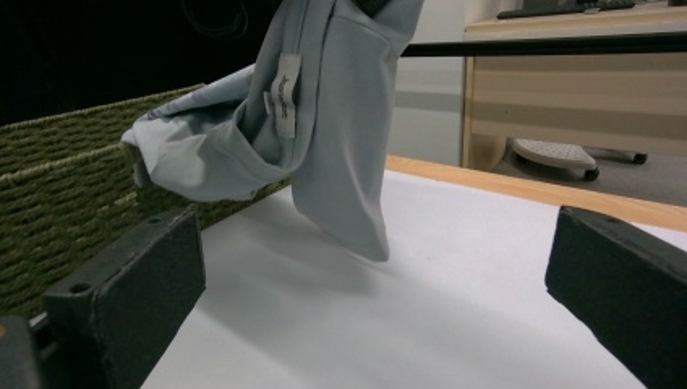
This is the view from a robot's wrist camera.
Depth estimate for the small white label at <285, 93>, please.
Roughly 8.6 inches.
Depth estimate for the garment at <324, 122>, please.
Roughly 9.1 inches.
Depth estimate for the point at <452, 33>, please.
Roughly 52.6 inches.
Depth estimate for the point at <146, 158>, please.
Roughly 11.6 inches.
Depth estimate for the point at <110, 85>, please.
Roughly 43.1 inches.
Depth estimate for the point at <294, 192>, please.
Roughly 10.8 inches.
